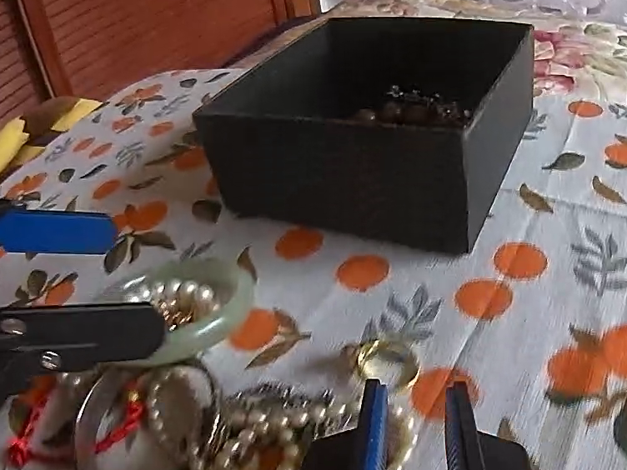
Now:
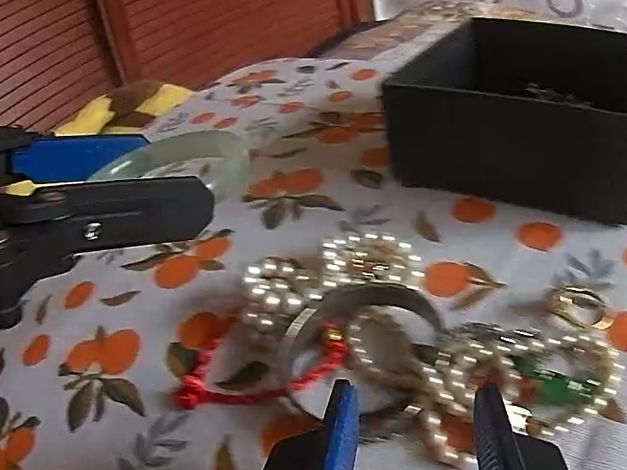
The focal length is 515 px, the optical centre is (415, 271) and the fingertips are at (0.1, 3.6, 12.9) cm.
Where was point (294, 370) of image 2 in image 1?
[98, 433]
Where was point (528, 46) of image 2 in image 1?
[388, 47]
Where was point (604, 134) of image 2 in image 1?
[427, 156]
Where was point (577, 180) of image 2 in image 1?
[405, 206]
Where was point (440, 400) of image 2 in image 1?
out of view
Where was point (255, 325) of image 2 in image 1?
[66, 385]
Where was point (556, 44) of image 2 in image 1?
[419, 43]
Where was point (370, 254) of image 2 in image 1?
[176, 305]
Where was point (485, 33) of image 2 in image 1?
[342, 37]
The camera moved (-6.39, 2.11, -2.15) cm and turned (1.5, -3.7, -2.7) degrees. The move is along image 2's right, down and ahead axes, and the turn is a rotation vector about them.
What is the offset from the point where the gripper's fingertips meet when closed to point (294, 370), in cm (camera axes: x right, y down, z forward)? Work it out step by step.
In image 1: (98, 433)
Lens distortion: too large to triangulate
Depth by eye ≈ 18.4 cm
Right of the camera ≈ -4.5 cm
Down from the camera ≈ 3.7 cm
Offset = (right, down, depth) − fingertips = (-4.5, 3.7, 18.4) − (0.1, 3.6, 12.9) = (-4.6, 0.1, 5.5) cm
Between the fingers? no
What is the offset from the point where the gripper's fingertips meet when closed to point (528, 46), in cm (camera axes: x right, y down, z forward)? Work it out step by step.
In image 1: (388, 47)
Lens distortion: too large to triangulate
Depth by eye ≈ 30.3 cm
Right of the camera ≈ 7.2 cm
Down from the camera ≈ -14.5 cm
Offset = (right, down, depth) − fingertips = (7.2, -14.5, 30.3) − (0.1, 3.6, 12.9) = (7.1, -18.1, 17.4) cm
Between the fingers? no
